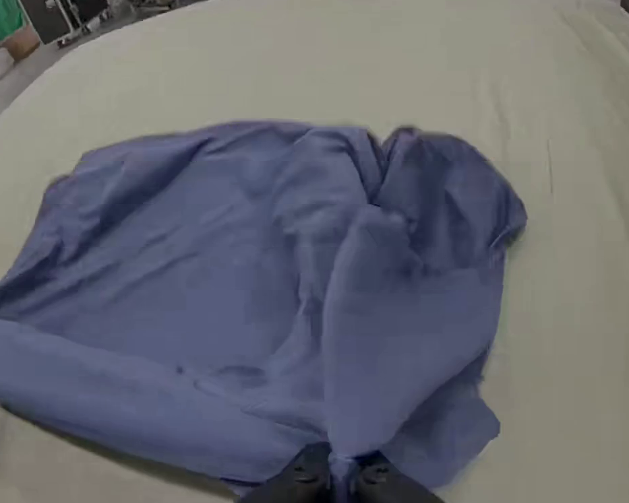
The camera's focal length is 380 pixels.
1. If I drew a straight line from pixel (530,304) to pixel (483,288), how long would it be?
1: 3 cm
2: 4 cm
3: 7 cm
2: 4 cm
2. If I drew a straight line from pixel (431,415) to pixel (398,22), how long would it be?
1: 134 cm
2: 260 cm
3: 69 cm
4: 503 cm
3: 69 cm
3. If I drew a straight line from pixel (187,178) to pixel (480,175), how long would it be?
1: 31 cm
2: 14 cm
1: 31 cm
